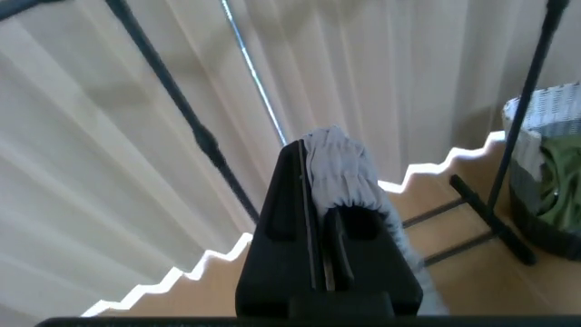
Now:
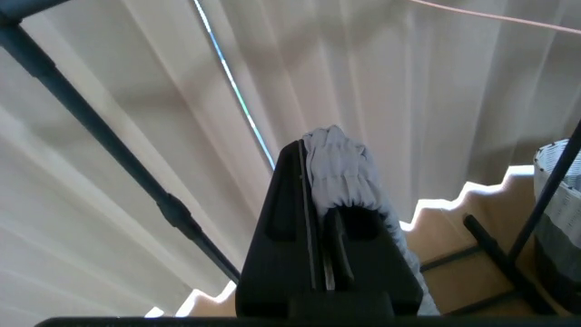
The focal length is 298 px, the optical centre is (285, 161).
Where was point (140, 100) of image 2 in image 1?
[167, 66]
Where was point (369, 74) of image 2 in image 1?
[358, 42]
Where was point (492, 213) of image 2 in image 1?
[476, 174]
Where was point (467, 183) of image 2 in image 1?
[453, 148]
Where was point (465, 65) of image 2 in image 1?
[440, 33]
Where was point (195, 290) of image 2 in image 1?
[207, 250]
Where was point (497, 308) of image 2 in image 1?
[479, 250]
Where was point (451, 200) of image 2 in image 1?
[438, 163]
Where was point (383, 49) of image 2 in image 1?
[369, 19]
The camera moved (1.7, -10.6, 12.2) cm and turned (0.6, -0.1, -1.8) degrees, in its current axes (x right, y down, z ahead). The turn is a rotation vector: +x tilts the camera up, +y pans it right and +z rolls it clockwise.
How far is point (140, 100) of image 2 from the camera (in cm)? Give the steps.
In image 1: (167, 66)
Lens distortion: small
Without the rotation = (167, 66) rotated by (-0.6, 0.1, 1.8) degrees = (171, 66)
Shift in y = 66 - 100 = -34 px
Pixels from centre = 66 - 161 = -95 px
Depth = (focal length * move down - pixels from centre * move ahead) / shift = (298 * (-10.6) - (-95) * 12.2) / (-34) = (-3158.8 - (-1159)) / (-34) = -1999.8 / (-34) = 58.8 cm
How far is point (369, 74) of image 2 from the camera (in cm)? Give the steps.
In image 1: (358, 42)
Lens distortion: small
Without the rotation = (358, 42) rotated by (-0.6, 0.1, 1.8) degrees = (362, 48)
Shift in y = 48 - 74 = -26 px
Pixels from centre = 48 - 161 = -113 px
Depth = (focal length * move down - pixels from centre * move ahead) / shift = (298 * (-10.6) - (-113) * 12.2) / (-26) = (-3158.8 - (-1378.6)) / (-26) = -1780.2 / (-26) = 68.5 cm
